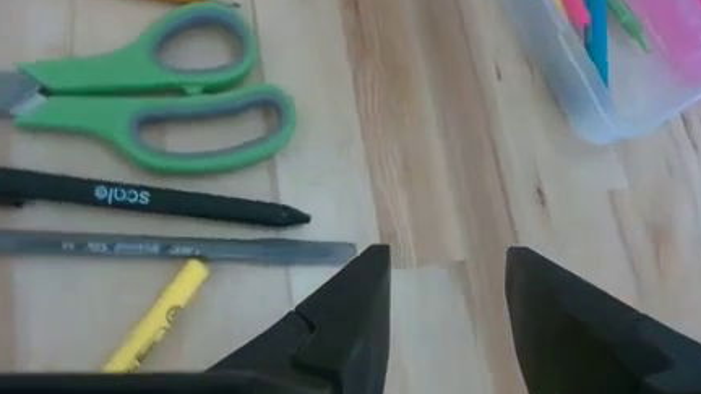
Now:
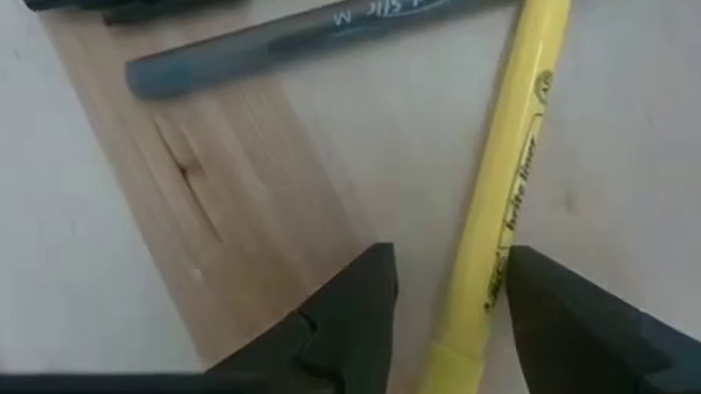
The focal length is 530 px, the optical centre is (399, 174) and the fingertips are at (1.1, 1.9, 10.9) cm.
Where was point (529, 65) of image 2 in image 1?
[170, 300]
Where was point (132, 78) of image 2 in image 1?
out of view
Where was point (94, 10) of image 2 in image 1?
out of view
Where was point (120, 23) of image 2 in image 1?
out of view
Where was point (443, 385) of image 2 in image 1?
out of view
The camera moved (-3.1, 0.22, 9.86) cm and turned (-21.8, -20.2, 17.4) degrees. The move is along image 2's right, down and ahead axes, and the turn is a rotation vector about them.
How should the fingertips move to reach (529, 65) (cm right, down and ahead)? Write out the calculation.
In image 1: (170, 300)
Lens distortion: small
With the camera's turn undone = (170, 300) rotated by (21.8, 20.2, -17.4) degrees = (386, 124)
Disparity in x = 386 - 529 = -143 px
Pixels from centre = 386 - 399 = -13 px
Depth = (focal length * move right - pixels from centre * move ahead) / disparity = (530 * (-3.1) - (-13) * 9.86) / (-143) = (-1643 - (-128.18)) / (-143) = -1514.82 / (-143) = 10.6 cm
Right of the camera = (x - centre x) * depth / focal length = (529 - 399) * 10.6 / 530 = 2.6 cm
Down from the camera = (y - centre y) * depth / focal length = (65 - 174) * 10.6 / 530 = -2.2 cm
From the fingertips = (right, down, depth) - fingertips = (2.6, -2.2, 10.6) - (1.1, 1.9, 10.9) = (1.5, -4.1, -0.3) cm
Would the fingertips close on that exact spot? no
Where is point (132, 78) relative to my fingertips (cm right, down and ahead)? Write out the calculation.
In image 1: out of view, so can't triangulate
Estimated depth: about 9.6 cm
Right of the camera = (x - centre x) * depth / focal length = (132 - 399) * 9.6 / 530 = -4.8 cm
Down from the camera = (y - centre y) * depth / focal length = (78 - 174) * 9.6 / 530 = -1.7 cm
From the fingertips = (right, down, depth) - fingertips = (-4.8, -1.7, 9.6) - (1.1, 1.9, 10.9) = (-5.9, -3.6, -1.3) cm
Would the fingertips close on that exact spot? no
